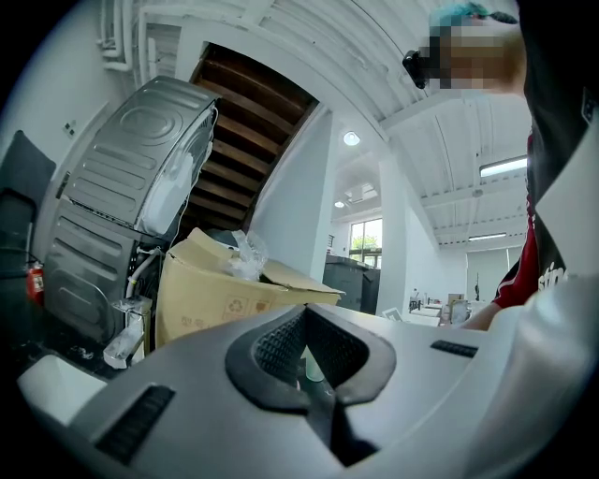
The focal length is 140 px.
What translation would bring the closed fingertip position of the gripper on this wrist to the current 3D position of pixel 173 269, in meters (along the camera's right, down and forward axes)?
(-0.288, 0.019, 0.136)

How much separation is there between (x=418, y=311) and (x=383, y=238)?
1.806 m

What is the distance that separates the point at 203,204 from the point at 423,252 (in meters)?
6.449

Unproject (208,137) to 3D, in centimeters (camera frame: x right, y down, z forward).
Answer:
(-62.7, -67.8, 73.8)

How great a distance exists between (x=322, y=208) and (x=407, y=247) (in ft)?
3.026

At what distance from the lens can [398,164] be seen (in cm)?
140.0

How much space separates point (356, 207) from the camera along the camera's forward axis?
10.988ft

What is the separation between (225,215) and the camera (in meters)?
1.959

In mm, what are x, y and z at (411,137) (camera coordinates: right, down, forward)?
(1469, -1333, 1359)

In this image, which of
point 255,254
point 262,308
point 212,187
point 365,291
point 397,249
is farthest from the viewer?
point 212,187

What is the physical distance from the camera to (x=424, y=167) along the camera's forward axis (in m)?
1.743

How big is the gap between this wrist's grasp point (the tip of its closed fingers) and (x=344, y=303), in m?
1.059

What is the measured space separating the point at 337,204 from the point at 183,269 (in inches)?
141.33

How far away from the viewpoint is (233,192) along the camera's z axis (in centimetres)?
180.3

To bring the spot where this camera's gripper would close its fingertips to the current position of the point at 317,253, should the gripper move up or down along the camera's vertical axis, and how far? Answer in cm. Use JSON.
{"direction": "down", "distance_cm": 3.7}

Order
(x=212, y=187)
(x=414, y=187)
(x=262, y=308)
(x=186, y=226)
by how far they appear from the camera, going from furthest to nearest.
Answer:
1. (x=414, y=187)
2. (x=186, y=226)
3. (x=212, y=187)
4. (x=262, y=308)

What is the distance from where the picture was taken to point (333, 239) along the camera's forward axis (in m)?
3.658

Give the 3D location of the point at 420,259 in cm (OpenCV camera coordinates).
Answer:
(434.3, 82.6, 420.4)

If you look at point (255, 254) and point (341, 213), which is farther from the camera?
point (341, 213)

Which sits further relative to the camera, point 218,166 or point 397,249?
point 218,166

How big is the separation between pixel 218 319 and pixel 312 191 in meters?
0.906

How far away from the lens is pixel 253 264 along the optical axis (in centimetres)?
45.5

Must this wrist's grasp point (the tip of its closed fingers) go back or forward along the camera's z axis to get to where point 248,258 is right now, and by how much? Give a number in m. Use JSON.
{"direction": "forward", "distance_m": 0.345}

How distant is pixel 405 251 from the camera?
3.600 ft

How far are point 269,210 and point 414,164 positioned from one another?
2.349 meters

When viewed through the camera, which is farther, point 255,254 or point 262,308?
point 255,254

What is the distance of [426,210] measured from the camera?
2569 millimetres
